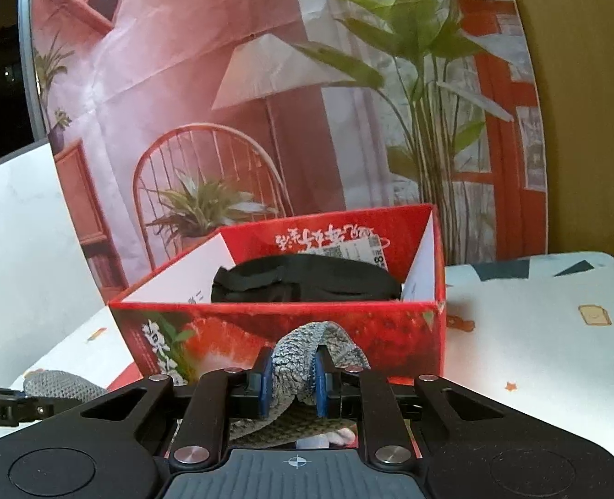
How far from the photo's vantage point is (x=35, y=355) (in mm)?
966

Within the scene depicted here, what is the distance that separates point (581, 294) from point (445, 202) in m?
0.312

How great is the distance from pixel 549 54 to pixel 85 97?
3.598 ft

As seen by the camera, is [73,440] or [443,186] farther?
[443,186]

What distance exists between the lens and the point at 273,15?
558 mm

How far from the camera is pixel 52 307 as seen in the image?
1.040 meters

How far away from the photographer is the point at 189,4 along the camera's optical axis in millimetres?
582

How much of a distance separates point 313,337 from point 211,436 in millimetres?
79

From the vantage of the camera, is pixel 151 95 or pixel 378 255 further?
pixel 151 95

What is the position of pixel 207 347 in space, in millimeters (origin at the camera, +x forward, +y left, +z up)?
(276, 85, -83)

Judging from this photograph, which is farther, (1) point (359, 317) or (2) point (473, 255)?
(2) point (473, 255)

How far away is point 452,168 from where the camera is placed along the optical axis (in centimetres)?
58.0

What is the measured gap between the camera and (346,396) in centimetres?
8.7

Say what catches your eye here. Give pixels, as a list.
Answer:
- open red strawberry box [290, 320]

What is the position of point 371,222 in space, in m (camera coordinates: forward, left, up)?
(0.430, -0.082, 0.035)

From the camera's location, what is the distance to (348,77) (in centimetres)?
57.5

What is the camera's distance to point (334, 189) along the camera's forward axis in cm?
66.6

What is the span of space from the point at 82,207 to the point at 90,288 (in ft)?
1.302
